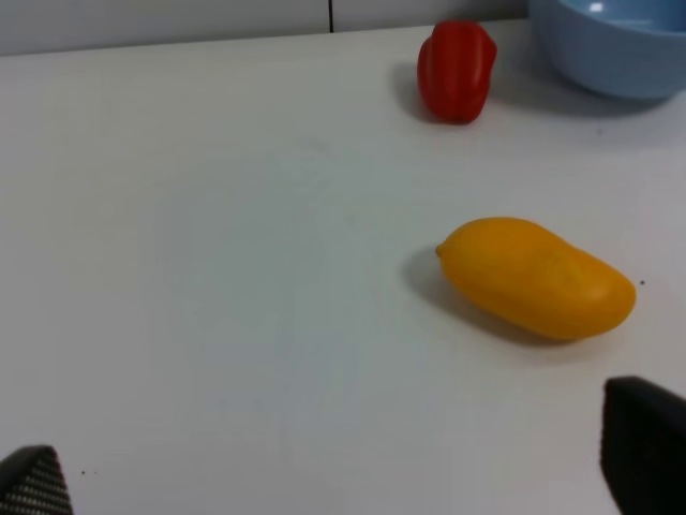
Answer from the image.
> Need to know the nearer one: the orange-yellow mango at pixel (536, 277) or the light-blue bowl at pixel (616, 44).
The orange-yellow mango
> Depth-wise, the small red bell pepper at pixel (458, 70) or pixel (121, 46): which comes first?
The small red bell pepper at pixel (458, 70)
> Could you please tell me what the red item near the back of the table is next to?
The red item is next to a light-blue bowl.
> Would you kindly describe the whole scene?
A white tabletop holds a yellow-orange mango and a red pepper, with part of a light-blue bowl at the top right. The left side of the table is mostly empty. Dark gripper fingers show at the bottom left and right edges.
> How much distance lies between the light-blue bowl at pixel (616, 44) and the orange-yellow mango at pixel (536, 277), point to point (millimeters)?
236 mm
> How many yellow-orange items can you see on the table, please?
Just one.
